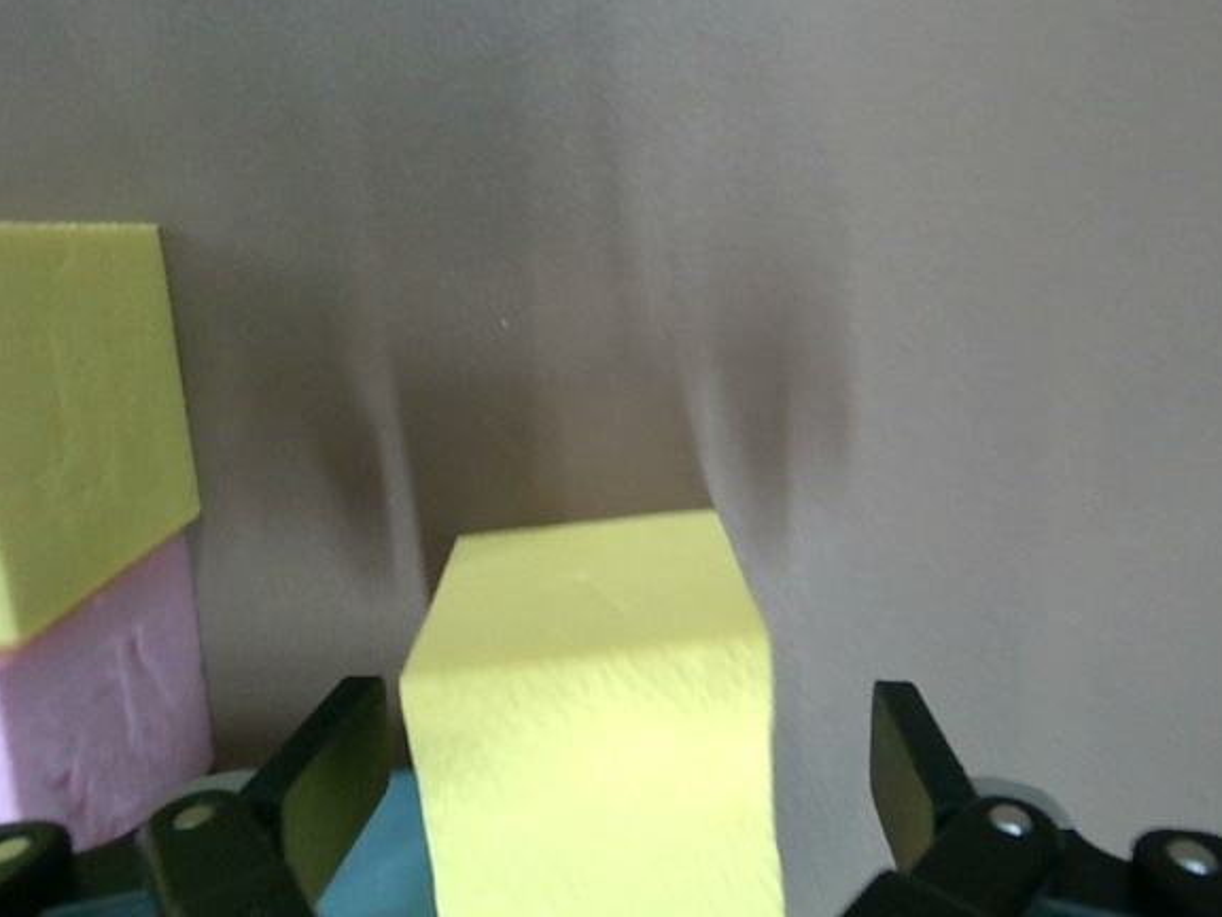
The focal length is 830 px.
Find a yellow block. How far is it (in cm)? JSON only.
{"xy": [592, 714], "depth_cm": 12.7}
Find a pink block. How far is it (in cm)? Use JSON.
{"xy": [94, 673], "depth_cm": 15.0}
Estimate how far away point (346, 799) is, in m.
0.13
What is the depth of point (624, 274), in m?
0.18
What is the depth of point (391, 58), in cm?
16.5
